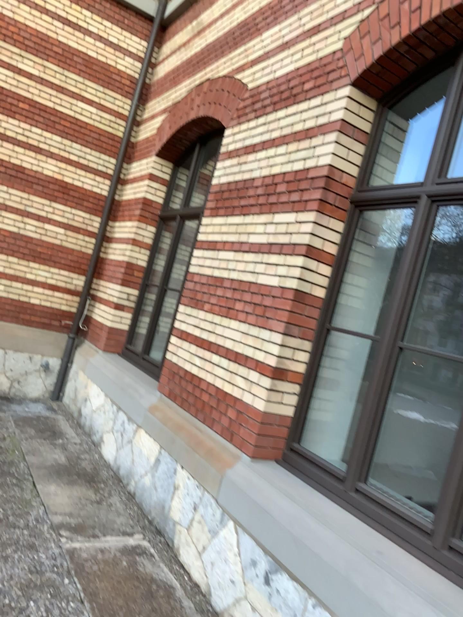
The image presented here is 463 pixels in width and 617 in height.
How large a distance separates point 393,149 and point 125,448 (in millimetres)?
3237

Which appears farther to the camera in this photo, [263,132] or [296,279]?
[263,132]

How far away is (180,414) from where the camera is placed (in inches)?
154

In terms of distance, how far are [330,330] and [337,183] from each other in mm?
925

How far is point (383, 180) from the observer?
3.41 meters

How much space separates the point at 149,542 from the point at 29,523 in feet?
2.61

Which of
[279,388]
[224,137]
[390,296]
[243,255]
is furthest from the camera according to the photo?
[224,137]

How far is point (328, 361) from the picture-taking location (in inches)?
132

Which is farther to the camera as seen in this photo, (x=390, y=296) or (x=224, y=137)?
(x=224, y=137)

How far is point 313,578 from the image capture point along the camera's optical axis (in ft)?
7.61

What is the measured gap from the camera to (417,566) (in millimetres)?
2148

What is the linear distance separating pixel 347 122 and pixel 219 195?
4.41ft

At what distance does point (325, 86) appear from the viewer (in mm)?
3336

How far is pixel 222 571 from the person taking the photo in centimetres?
288

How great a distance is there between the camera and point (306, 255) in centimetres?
316

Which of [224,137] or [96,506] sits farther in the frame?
[224,137]

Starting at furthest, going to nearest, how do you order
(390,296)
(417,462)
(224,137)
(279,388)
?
(417,462) → (224,137) → (279,388) → (390,296)

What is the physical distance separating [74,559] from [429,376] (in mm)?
3361

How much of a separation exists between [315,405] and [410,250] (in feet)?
3.92

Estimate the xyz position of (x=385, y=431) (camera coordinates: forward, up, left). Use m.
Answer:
(4.93, -1.24, -1.49)

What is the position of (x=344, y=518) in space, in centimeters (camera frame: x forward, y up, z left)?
(251, -106, -56)

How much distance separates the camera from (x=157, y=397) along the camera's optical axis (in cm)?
446

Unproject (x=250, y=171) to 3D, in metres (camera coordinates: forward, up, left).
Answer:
(3.88, 0.99, -0.15)
